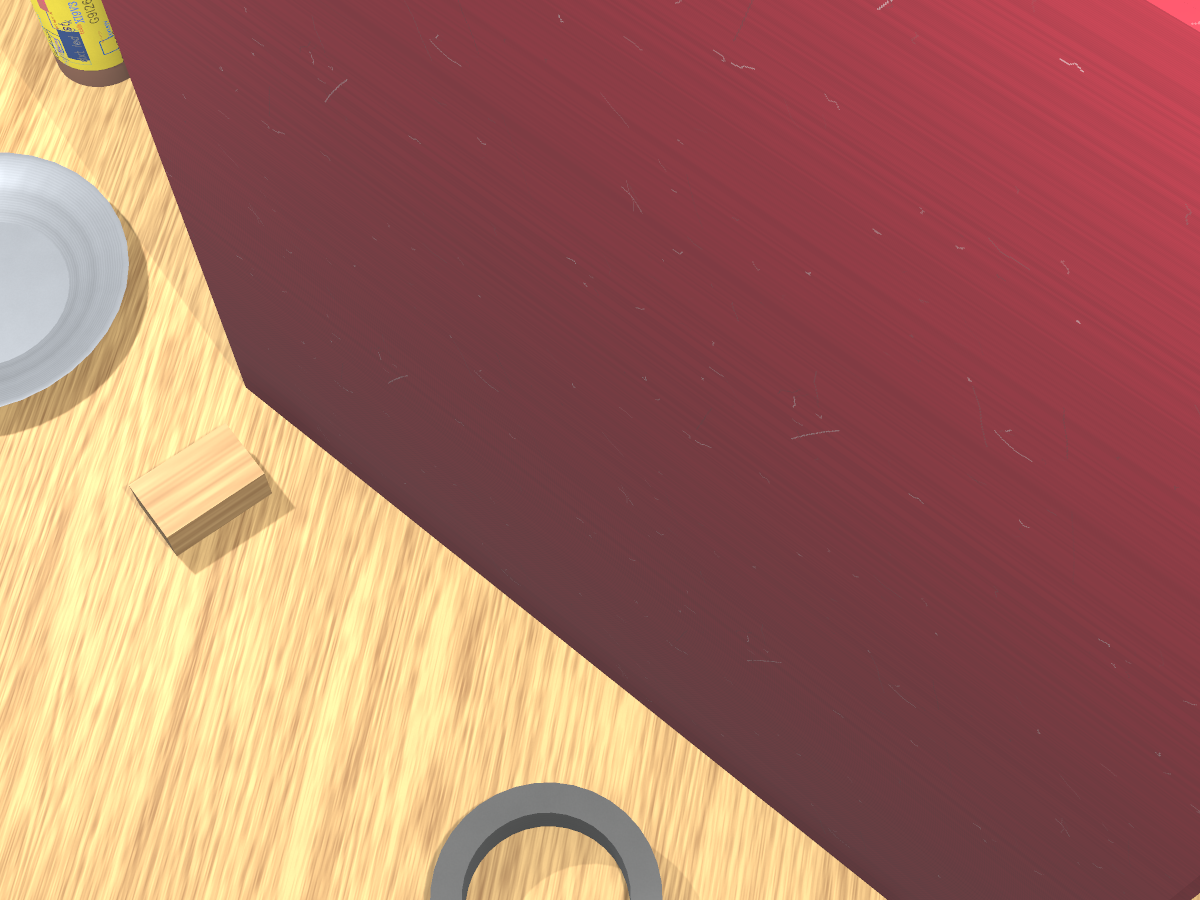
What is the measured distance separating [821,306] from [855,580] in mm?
143

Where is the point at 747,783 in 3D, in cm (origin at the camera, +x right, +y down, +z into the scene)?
(6.9, 15.7, 85.6)

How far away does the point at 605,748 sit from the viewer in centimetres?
87.1

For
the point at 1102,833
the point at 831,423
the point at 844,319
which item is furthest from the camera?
the point at 1102,833

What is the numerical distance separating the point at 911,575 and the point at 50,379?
539 mm

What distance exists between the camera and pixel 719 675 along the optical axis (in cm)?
76.8

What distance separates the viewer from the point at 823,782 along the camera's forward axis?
77.7 centimetres

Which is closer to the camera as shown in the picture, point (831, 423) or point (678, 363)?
point (831, 423)

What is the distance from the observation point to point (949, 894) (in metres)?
0.77

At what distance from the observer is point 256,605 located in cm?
90.5

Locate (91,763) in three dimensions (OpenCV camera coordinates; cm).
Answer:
(-24.3, 15.0, 86.9)

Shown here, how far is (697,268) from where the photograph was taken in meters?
0.52

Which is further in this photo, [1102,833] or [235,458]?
[235,458]

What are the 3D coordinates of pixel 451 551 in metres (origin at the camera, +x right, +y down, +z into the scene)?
(-0.075, 0.051, 0.917)

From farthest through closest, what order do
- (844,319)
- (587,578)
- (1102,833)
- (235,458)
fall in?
(235,458) > (587,578) > (1102,833) > (844,319)

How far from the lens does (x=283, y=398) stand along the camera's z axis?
0.92m

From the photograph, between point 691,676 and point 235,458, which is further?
point 235,458

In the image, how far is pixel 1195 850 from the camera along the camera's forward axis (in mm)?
570

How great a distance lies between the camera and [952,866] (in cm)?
74.1

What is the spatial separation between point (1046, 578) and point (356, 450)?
1.526ft

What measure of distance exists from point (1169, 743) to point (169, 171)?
0.48 metres

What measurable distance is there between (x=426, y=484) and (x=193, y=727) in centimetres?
16.4

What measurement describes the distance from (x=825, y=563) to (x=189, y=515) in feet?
1.33
